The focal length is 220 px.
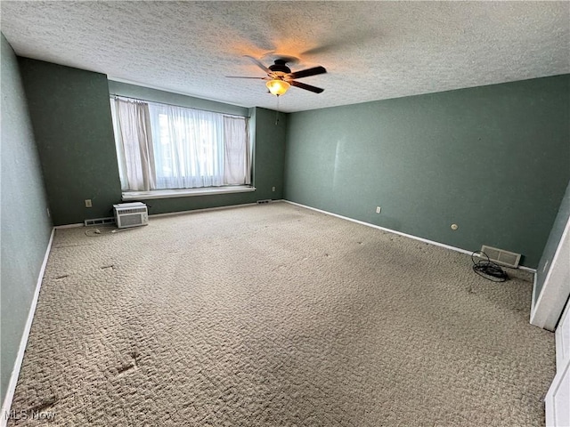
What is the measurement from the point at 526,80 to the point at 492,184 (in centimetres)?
121

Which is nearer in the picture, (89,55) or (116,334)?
(116,334)

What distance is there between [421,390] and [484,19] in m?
2.42

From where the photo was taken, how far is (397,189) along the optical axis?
3.81 metres

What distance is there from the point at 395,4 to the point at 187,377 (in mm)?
2624

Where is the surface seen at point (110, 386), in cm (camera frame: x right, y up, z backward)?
(-95, -94, -121)

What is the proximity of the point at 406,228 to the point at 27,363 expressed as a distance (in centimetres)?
440

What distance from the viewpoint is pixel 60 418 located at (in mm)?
1046

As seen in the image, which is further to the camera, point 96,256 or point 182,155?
point 182,155

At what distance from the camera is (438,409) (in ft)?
3.89

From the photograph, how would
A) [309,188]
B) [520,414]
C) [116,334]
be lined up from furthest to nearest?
[309,188]
[116,334]
[520,414]

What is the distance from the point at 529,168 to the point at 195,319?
3.97m

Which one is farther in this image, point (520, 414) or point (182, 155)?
point (182, 155)

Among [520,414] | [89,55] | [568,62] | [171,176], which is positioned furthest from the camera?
[171,176]

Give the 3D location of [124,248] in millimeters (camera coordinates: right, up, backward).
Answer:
(-2009, -440, -2777)

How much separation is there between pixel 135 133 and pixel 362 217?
4.40m

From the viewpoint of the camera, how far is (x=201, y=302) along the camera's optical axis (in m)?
1.91

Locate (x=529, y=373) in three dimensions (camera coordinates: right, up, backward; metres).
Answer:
(1.56, -1.02, -1.42)

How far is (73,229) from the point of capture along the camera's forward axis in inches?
127

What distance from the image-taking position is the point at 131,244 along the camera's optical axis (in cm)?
292

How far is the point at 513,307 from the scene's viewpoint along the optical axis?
2053 millimetres

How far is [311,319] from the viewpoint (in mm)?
1784

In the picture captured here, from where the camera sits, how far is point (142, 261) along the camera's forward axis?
2.52 meters
